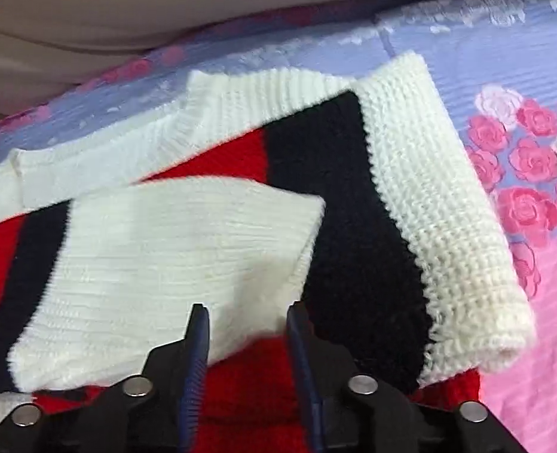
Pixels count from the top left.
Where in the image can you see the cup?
I can't tell, because I don't see any cup.
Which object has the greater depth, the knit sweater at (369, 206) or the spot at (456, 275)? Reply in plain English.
The more distant is the knit sweater at (369, 206).
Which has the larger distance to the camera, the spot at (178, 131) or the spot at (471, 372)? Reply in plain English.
The farther one is the spot at (178, 131).
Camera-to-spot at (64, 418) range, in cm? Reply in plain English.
Roughly 6.9 cm.
